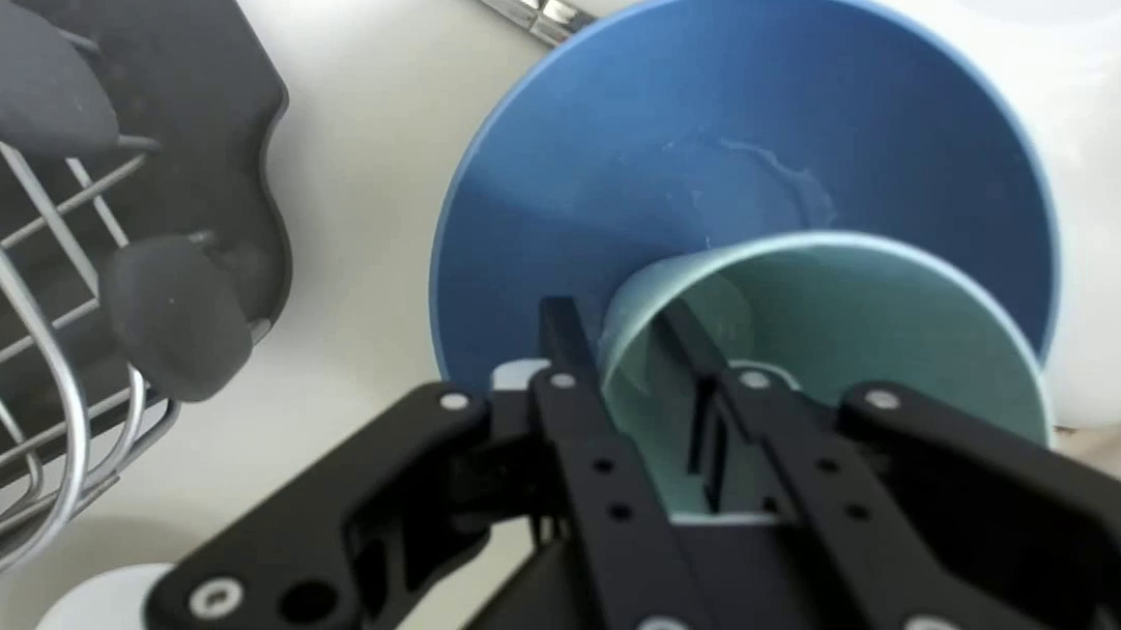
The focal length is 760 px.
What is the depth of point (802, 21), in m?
0.202
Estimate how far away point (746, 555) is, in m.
0.091
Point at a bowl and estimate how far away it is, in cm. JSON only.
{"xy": [524, 226], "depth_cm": 25.0}
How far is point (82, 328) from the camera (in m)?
0.261
